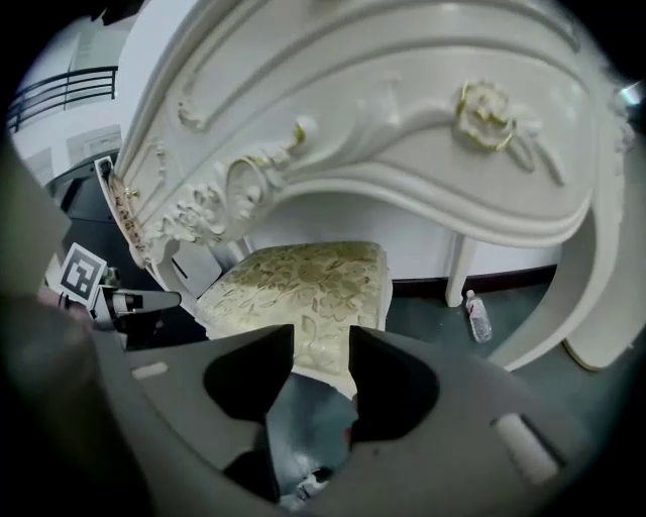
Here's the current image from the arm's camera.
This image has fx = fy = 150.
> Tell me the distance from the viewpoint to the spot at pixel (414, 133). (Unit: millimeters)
52
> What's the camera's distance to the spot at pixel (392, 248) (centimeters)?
54.1
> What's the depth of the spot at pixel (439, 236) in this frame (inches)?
18.2
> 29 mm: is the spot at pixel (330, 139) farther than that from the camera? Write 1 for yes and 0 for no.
1
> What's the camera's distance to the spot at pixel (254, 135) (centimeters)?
8.0
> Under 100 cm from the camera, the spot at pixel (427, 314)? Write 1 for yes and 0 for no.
1
